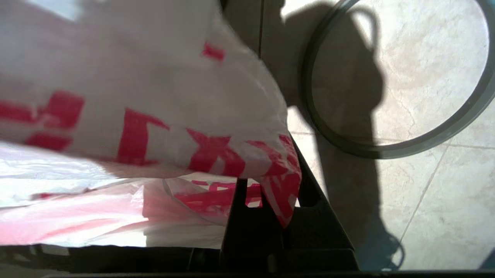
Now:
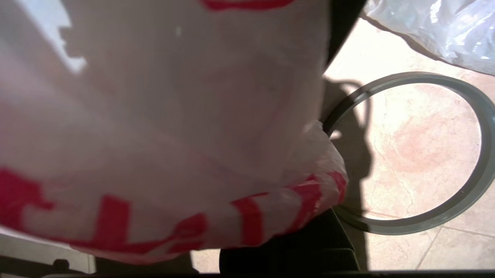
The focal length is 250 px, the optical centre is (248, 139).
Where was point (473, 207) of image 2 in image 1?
[482, 119]
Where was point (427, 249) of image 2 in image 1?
[433, 170]
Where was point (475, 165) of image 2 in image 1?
[483, 70]
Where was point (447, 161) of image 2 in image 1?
[449, 70]
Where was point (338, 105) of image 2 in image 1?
[320, 22]
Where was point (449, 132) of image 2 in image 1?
[450, 36]
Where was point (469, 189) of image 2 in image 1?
[476, 99]
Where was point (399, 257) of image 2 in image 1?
[405, 182]
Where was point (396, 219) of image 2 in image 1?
[398, 143]
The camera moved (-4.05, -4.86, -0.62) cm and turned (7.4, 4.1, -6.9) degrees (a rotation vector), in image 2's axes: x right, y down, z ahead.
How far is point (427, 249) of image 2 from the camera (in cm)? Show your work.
Match in image 1: (433, 170)
Lens distortion: small
Without the rotation = (433, 170) rotated by (-7.4, -4.1, 6.9) degrees = (405, 222)
Disparity in y = 222 - 249 = -27 px
Pixels from centre = 222 - 139 = 83 px
Depth = (focal length * move down - pixels from centre * move ahead) / disparity = (250 * (-4.86) - 83 * (-0.62)) / (-27) = (-1215 - (-51.46)) / (-27) = -1163.54 / (-27) = 43.1 cm
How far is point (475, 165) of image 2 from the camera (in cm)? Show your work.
Match in image 1: (483, 70)
Lens distortion: small
Without the rotation = (483, 70) rotated by (-7.4, -4.1, 6.9) degrees = (452, 132)
Disparity in y = 132 - 165 = -33 px
Pixels from centre = 132 - 139 = -7 px
Depth = (focal length * move down - pixels from centre * move ahead) / disparity = (250 * (-4.86) - (-7) * (-0.62)) / (-33) = (-1215 - 4.34) / (-33) = -1219.34 / (-33) = 36.9 cm
